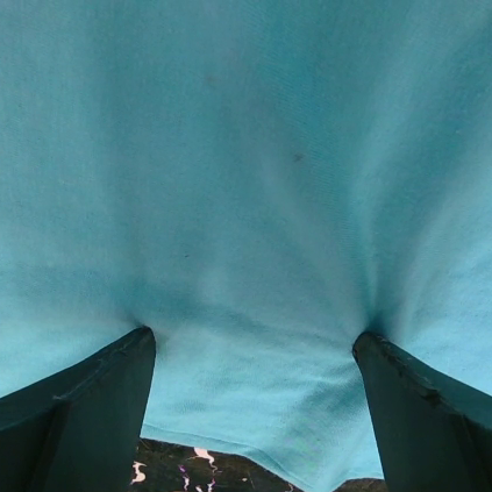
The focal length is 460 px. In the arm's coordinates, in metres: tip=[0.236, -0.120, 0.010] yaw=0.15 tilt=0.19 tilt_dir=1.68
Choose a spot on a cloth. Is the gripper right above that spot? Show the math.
Cloth: pixel (257, 180)
Going straight down, the gripper lands at: (257, 342)
Offset right in the image ~ 0.001 m
Offset up in the image ~ 0.058 m
Image right, in the arm's axes = (cos(yaw), sin(yaw)) = (cos(0.15), sin(0.15)) = (0.989, 0.149)
Image up, in the arm's axes = (-sin(yaw), cos(yaw)) = (-0.149, 0.989)
Move = offset right * image right + offset up * image up = 0.001 * (0.989, 0.149) + 0.058 * (-0.149, 0.989) = (-0.008, 0.058) m
Goal = tip + move = (0.236, -0.120) + (-0.008, 0.058) = (0.228, -0.062) m
Length of the move = sqrt((-0.008)**2 + 0.058**2) = 0.059 m
Lined up (within 0.02 m)? 0.059 >= 0.02, so no
